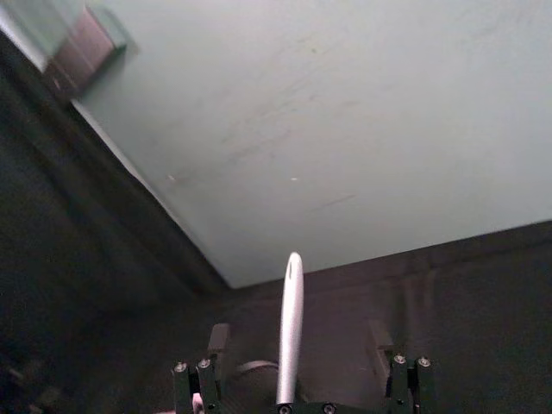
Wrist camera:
Q: How much farther into the scene does the spot at pixel column 171, row 105 lie than the spot at pixel column 78, row 402? Round it. Say it as you would aloud.
A: Eighteen centimetres
Q: Check whether the distance from the camera to the spot at pixel column 118, row 236 exceeds 42 centimetres. (yes/no)
A: Yes
Q: Determine whether the spot at pixel column 27, row 286 or the spot at pixel column 373, row 29 is closer to the camera.
A: The spot at pixel column 373, row 29
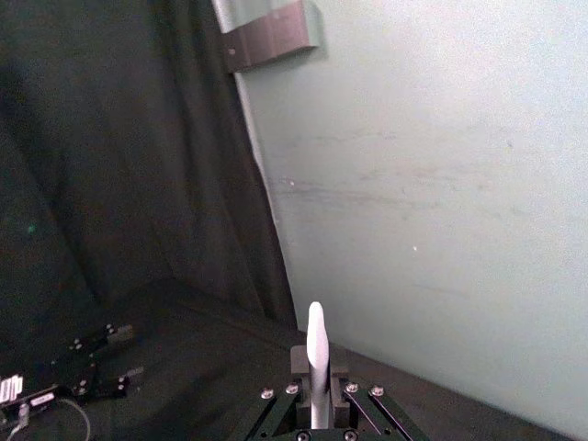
Q: How much farther into the scene does the spot at pixel column 517, row 390 lie than the spoon at column 314, row 344? Round it. Say it as you would aloud.
A: Fifty-nine centimetres
Q: Check whether the distance from the camera to the spot at pixel column 76, row 344 exceeds 64 centimetres. (yes/no)
A: No
Q: Determine whether the spot at pixel column 539, row 300 or the spot at pixel column 560, row 163 is closer to the camera.
A: The spot at pixel column 560, row 163
